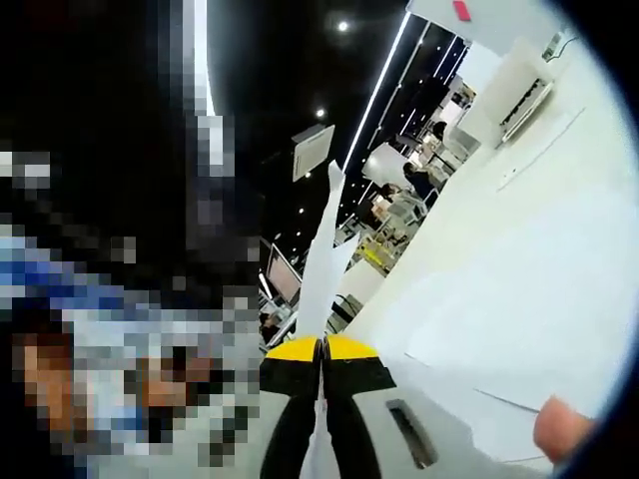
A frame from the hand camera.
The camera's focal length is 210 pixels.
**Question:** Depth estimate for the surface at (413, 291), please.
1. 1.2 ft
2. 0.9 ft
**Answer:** 1.

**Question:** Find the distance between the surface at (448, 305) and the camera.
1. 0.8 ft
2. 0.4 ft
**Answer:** 1.

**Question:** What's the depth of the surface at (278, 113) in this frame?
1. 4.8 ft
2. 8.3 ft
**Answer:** 2.

